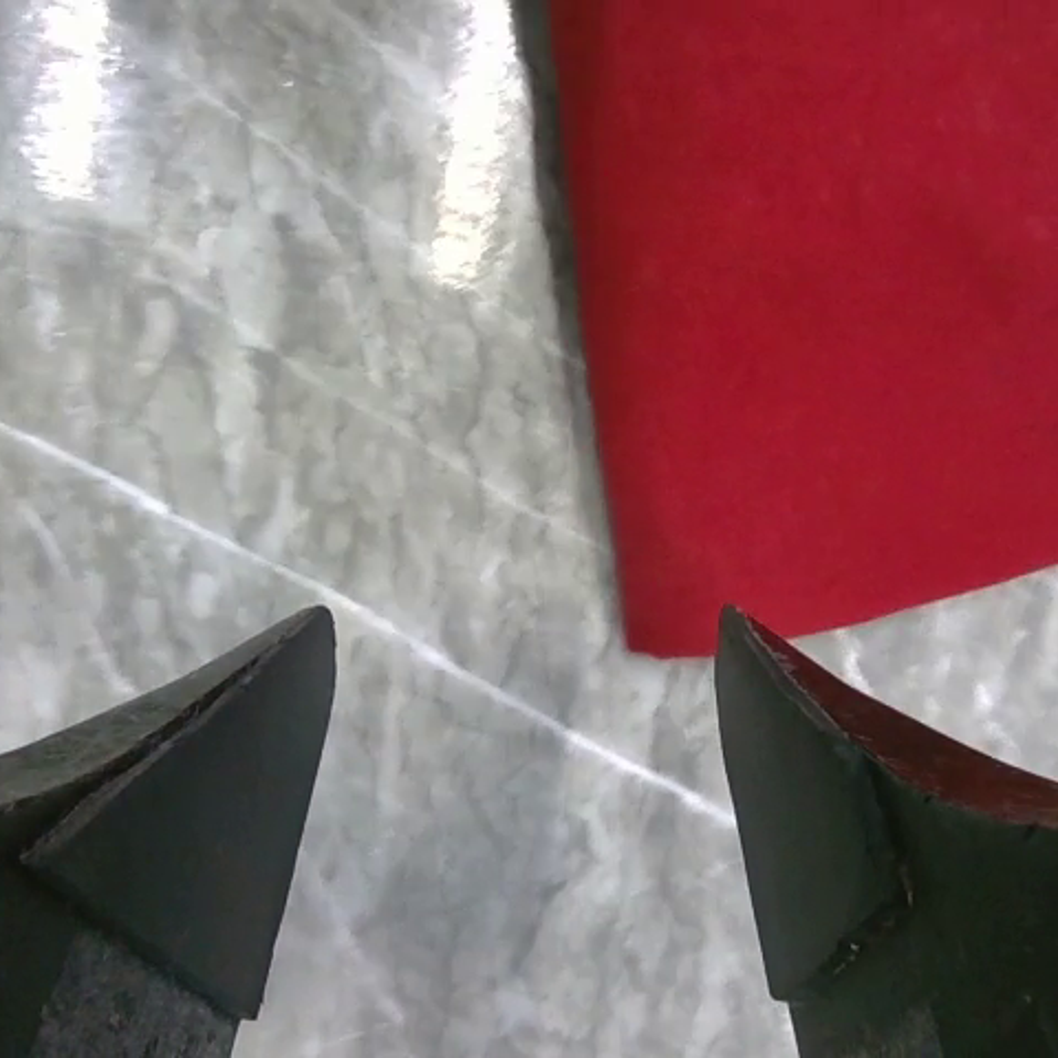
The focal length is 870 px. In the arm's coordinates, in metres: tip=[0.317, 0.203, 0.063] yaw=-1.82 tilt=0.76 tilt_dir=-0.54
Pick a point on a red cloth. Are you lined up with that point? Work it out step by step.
Red cloth: pixel (909, 252)
Going straight down, the gripper lands at: (469, 570)
Error right in the picture ≈ 0.104 m
Error up in the picture ≈ 0.074 m
Picture right, in the arm's axes = (cos(yaw), sin(yaw)) = (cos(-1.82), sin(-1.82)) = (-0.247, -0.969)
Picture up, in the arm's axes = (-sin(yaw), cos(yaw)) = (0.969, -0.247)
Move = error right · picture right + error up · picture up = 0.104 · (-0.247, -0.969) + 0.074 · (0.969, -0.247) = (0.046, -0.119) m
Goal = tip + move = (0.317, 0.203) + (0.046, -0.119) = (0.363, 0.084) m
Length of the move = √(0.046² + (-0.119)²) = 0.128 m
Lined up (within 0.02 m)? 0.128 ≥ 0.02, so no
